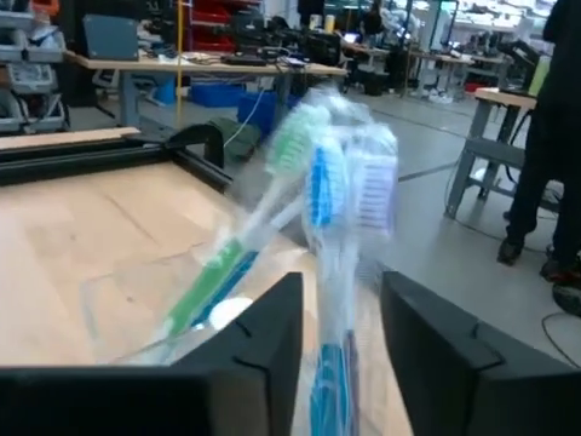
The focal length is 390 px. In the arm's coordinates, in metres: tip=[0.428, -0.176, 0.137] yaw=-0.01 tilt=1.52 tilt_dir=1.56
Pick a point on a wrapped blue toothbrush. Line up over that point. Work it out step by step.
Wrapped blue toothbrush: at (326, 193)
Going straight down, the gripper lands at: (329, 369)
Gap right in the image: about -0.004 m
Gap up in the image: about 0.036 m
Image right, in the arm's axes = (cos(yaw), sin(yaw)) = (cos(-0.01), sin(-0.01)) = (1.000, -0.010)
Image up, in the arm's axes = (-sin(yaw), cos(yaw)) = (0.010, 1.000)
Move = gap right * image right + gap up * image up = -0.004 * (1.000, -0.010) + 0.036 * (0.010, 1.000) = (-0.004, 0.036) m
New position = tip + move = (0.428, -0.176) + (-0.004, 0.036) = (0.424, -0.140) m
Distance to move = sqrt((-0.004)^2 + 0.036^2) = 0.036 m
Already lined up (within 0.02 m)? 0.036 >= 0.02, so no
